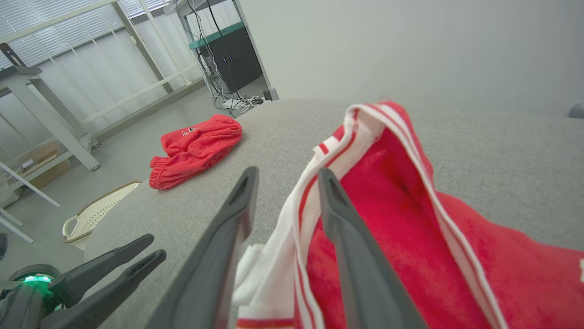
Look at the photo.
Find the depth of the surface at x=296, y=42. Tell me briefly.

Roughly 29.9 inches from the viewpoint.

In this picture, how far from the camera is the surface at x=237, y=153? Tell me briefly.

It's about 14.5 inches away.

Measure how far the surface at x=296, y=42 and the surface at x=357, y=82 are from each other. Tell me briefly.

Roughly 10.3 inches in a straight line.

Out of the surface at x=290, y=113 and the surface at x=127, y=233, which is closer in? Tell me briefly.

I'd say the surface at x=127, y=233.

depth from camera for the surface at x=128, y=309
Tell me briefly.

It's about 7.9 inches away.

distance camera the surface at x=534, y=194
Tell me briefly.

The surface at x=534, y=194 sits about 6.8 inches away.

